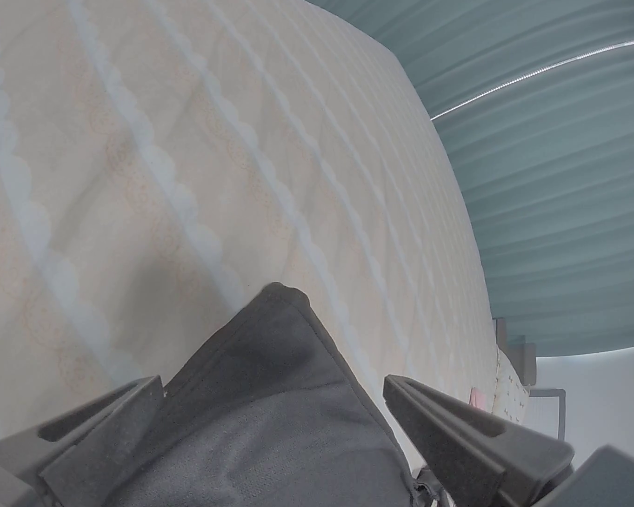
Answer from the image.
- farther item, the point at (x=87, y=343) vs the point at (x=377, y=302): The point at (x=377, y=302).
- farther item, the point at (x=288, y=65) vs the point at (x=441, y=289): The point at (x=441, y=289).
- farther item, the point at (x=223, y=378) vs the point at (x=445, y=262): The point at (x=445, y=262).
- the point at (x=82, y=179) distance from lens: 0.09 m.
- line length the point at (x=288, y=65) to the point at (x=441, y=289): 0.45 m.
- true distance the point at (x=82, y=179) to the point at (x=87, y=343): 0.09 m.
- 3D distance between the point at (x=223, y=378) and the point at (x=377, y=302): 0.19 m.
